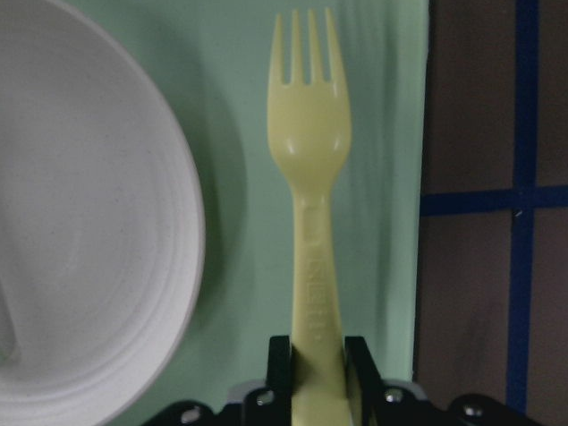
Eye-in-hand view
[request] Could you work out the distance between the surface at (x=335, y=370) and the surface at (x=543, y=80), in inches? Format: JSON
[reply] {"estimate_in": 6.0}
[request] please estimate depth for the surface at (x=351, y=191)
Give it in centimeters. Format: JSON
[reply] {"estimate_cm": 18.9}
